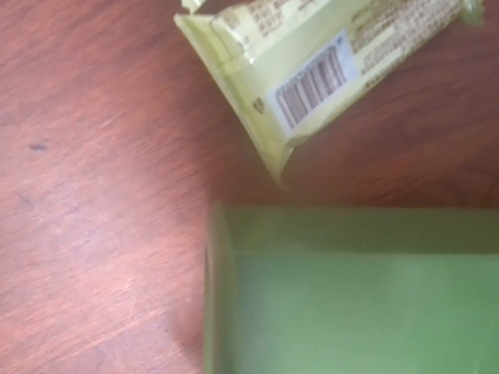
The span of the barcode from edge to edge is 12 mm.
The distance between the camera and the barcode comes out to 106 mm.
